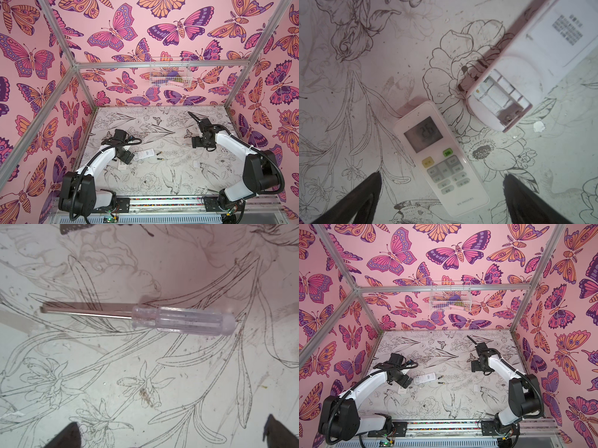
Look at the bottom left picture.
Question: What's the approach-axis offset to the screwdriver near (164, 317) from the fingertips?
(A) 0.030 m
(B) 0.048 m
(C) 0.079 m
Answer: C

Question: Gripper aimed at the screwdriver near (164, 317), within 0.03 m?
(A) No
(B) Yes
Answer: B

